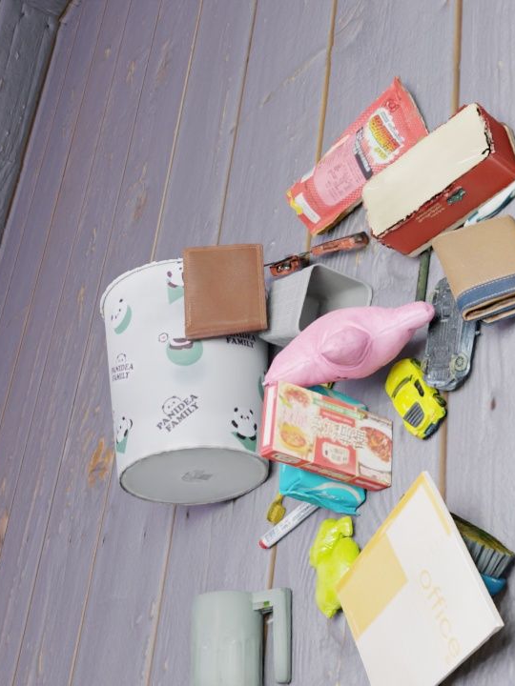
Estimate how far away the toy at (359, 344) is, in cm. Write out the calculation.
Opposite edges: (264, 383), (433, 306)
Real span ≈ 19.4 cm
Span in pixels = √((433 - 264)² + (383 - 306)²) = 186 px
Focal length ≈ 880 px
Distance = focal length · real span / span in pixels = 880 · 19.4 / 186 = 91.8 cm
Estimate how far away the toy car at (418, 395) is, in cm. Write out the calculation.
Opposite edges: (391, 367), (436, 430)
Real span ≈ 8.0 cm
Span in pixels = √((436 - 391)² + (430 - 367)²) = 77 px
Distance = focal length · real span / span in pixels = 880 · 8.0 / 77 = 91.4 cm
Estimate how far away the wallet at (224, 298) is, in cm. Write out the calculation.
Opposite edges: (224, 245), (224, 336)
Real span ≈ 11.1 cm
Span in pixels = 336 - 245 = 91 px
Distance = focal length · real span / span in pixels = 880 · 11.1 / 91 = 107.3 cm
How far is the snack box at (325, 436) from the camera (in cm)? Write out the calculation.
Opposite edges: (262, 415), (392, 456)
Real span ≈ 13.8 cm
Span in pixels = √((392 - 262)² + (456 - 415)²) = 136 px
Distance = focal length · real span / span in pixels = 880 · 13.8 / 136 = 89.3 cm
